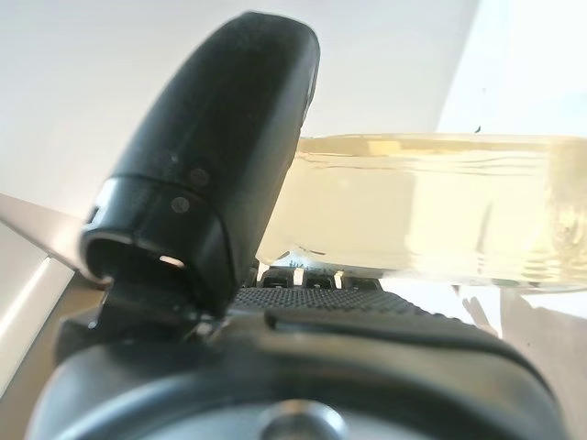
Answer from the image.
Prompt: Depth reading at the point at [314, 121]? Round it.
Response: 29 cm

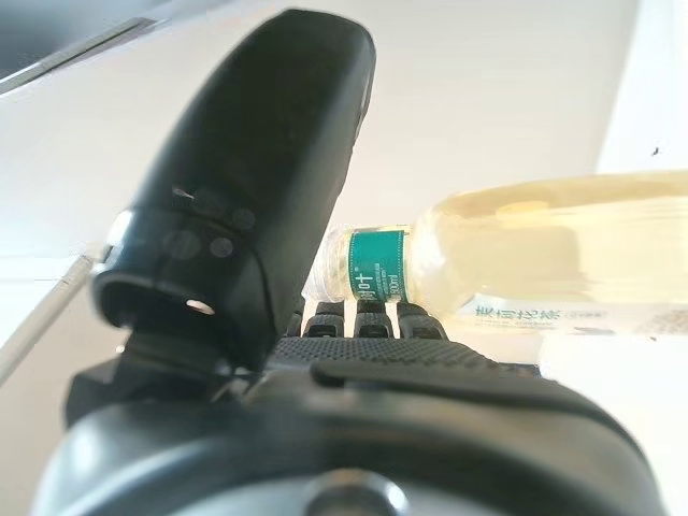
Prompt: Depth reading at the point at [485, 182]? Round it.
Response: 32 cm

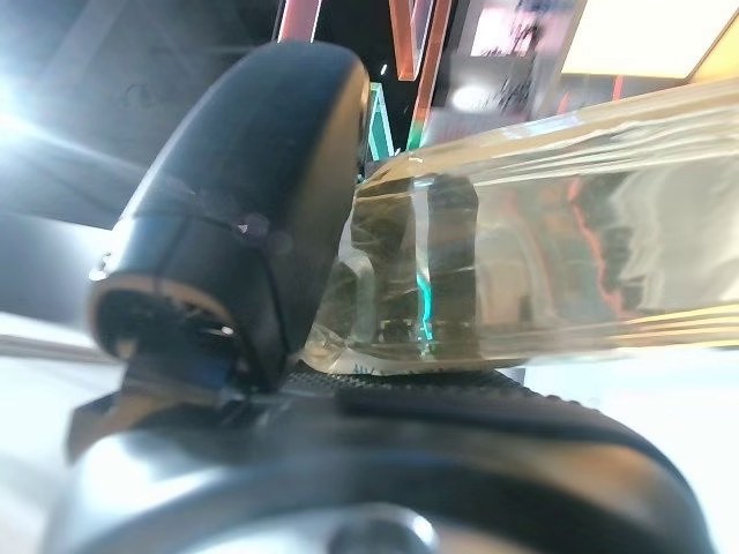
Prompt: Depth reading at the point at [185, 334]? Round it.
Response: 6 cm

